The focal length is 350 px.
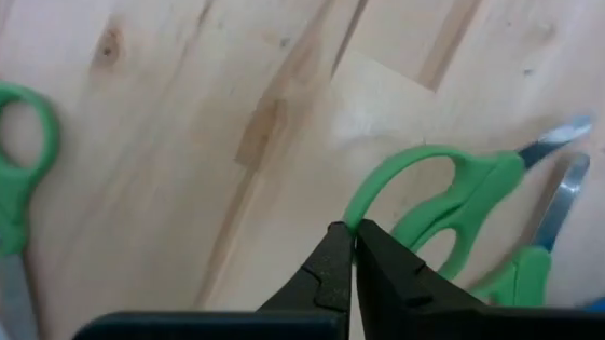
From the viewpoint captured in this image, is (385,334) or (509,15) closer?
(385,334)

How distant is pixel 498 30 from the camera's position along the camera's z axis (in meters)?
0.15

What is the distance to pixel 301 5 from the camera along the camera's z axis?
14.2 centimetres

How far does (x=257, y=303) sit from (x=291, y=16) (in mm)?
125

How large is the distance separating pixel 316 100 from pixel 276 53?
2.5 cm

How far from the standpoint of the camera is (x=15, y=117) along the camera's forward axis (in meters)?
0.14

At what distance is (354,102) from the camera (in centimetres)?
14.8

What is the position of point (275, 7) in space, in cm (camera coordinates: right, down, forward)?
(-1.1, -6.5, 14.1)

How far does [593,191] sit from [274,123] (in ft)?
0.51

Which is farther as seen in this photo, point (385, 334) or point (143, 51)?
point (143, 51)

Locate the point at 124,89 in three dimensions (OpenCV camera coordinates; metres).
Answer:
(-0.071, -0.032, 0.142)

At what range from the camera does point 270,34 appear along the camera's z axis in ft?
0.47

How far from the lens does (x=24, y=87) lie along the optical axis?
14.0 centimetres

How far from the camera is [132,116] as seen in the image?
14.4 cm

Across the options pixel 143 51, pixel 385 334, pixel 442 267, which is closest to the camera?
pixel 385 334

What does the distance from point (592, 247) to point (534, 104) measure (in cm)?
8.0

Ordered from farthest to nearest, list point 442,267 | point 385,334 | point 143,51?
point 442,267, point 143,51, point 385,334

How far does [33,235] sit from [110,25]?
0.09 m

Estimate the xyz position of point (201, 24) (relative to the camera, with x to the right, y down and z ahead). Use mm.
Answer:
(-40, -58, 140)

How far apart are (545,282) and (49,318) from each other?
227 millimetres

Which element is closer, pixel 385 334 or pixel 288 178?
pixel 385 334

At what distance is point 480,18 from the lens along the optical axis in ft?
0.48

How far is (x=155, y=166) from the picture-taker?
0.484 ft
